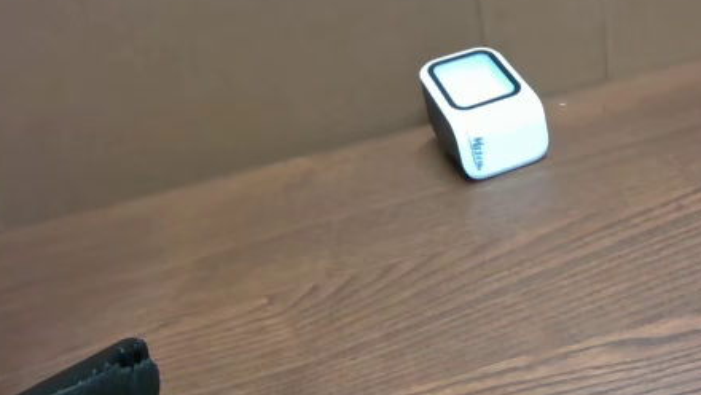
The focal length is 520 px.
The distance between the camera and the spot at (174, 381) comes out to 37 centimetres.
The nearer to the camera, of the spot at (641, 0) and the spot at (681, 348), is the spot at (681, 348).
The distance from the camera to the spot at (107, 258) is 55 centimetres.
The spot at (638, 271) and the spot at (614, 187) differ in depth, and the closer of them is the spot at (638, 271).
